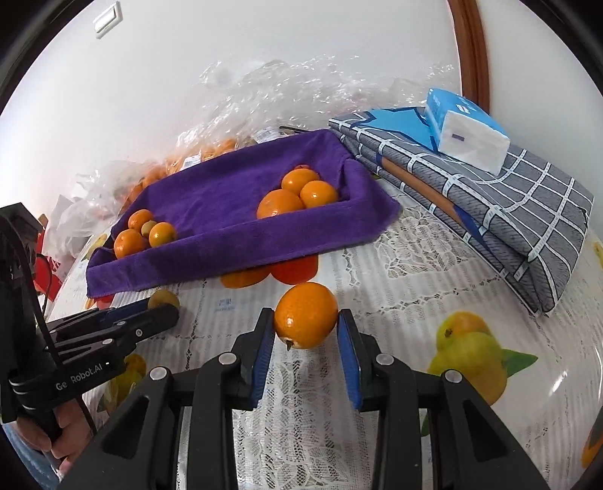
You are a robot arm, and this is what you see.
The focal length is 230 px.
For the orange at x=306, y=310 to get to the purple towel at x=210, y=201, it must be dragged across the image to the left.
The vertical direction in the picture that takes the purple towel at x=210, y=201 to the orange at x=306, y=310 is down.
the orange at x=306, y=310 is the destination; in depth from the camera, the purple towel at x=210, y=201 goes closer
